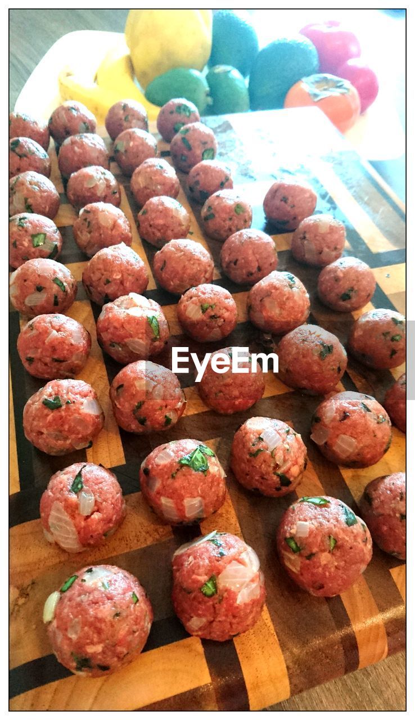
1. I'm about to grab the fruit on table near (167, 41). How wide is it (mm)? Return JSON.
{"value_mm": 83}
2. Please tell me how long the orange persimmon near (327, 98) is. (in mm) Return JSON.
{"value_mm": 73}
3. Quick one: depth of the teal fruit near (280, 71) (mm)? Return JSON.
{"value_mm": 654}
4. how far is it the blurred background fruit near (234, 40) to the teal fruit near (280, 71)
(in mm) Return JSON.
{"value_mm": 56}
